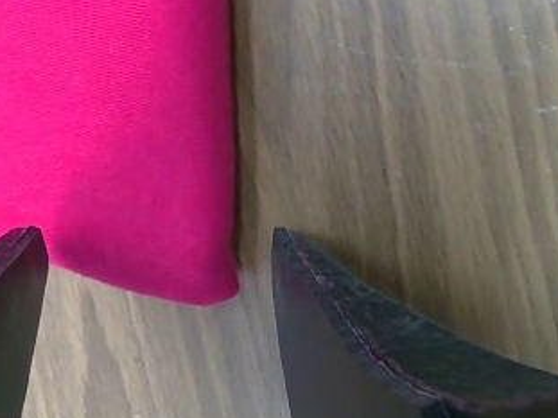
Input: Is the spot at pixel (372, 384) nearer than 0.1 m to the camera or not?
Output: yep
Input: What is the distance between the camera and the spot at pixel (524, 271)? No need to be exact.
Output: roughly 0.14 m
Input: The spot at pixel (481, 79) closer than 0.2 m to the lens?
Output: yep
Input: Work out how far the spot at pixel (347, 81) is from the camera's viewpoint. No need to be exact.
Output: roughly 0.14 m
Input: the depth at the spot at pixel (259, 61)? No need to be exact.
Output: roughly 0.15 m
